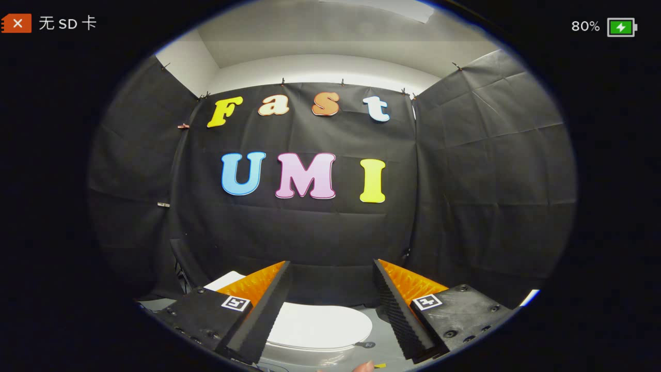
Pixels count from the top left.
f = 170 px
what is distance of the booth wall at (310, 233) to the camera
Measure in inches.
Answer: about 38.1 inches
what is distance of pixel (334, 83) to the camera
Measure in inches.
Answer: about 43.3 inches
what is distance of pixel (449, 248) to the camera
Measure in inches.
Answer: about 27.4 inches
what is distance of pixel (210, 158) to the camera
Measure in inches.
Answer: about 37.2 inches
